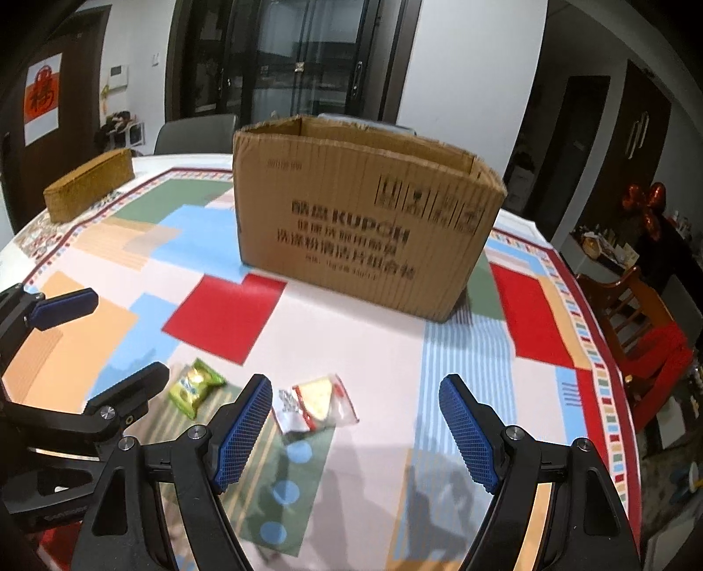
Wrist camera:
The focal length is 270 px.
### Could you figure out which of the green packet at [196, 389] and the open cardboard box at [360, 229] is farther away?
the open cardboard box

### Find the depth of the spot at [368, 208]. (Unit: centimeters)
21 centimeters

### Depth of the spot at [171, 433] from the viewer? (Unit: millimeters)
150 millimeters

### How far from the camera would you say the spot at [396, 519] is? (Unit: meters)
0.14 meters

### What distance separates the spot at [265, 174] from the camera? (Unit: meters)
0.21 meters

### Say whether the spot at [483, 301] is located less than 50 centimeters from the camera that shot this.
yes

